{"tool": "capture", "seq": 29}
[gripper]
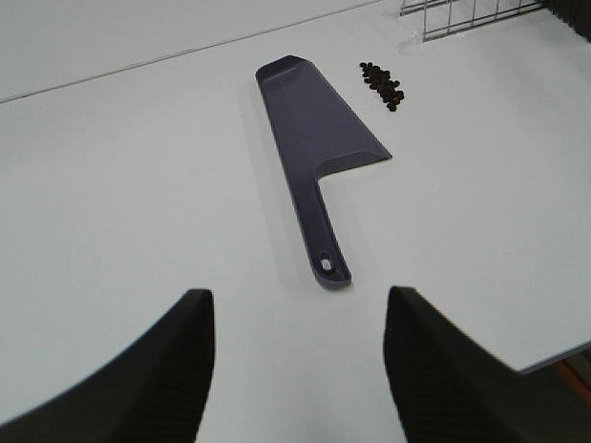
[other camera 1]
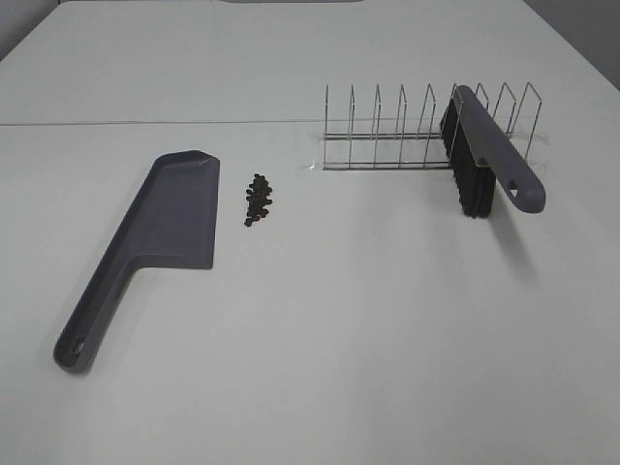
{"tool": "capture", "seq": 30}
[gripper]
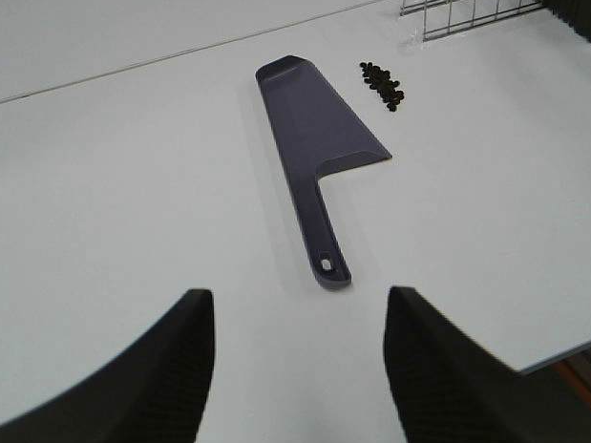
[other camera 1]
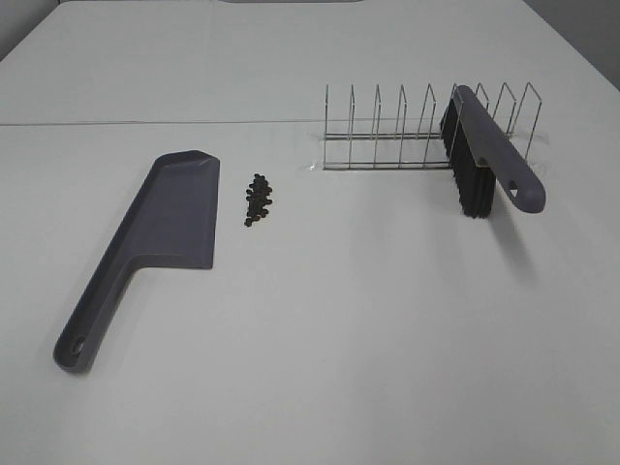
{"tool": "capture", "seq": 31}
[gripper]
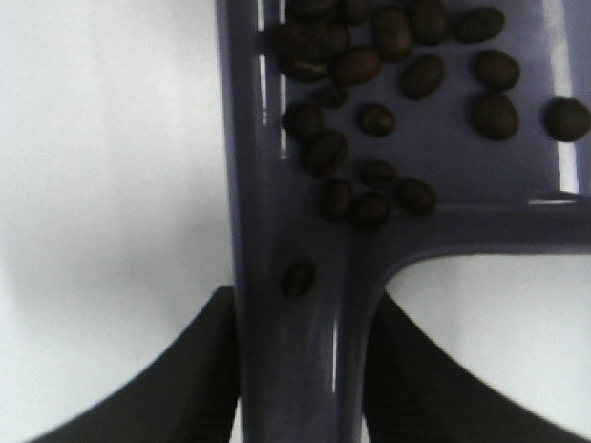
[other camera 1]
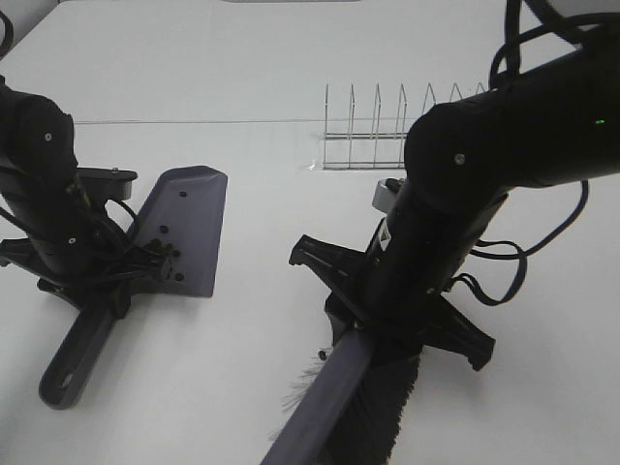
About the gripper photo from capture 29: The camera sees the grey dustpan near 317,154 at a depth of 20 inches.
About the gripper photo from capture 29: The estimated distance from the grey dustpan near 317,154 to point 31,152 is 14 inches.
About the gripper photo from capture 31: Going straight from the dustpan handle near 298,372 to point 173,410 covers 2 inches.
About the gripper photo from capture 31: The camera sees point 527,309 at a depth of 5 inches.
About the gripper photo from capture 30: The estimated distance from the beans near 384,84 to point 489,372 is 21 inches.
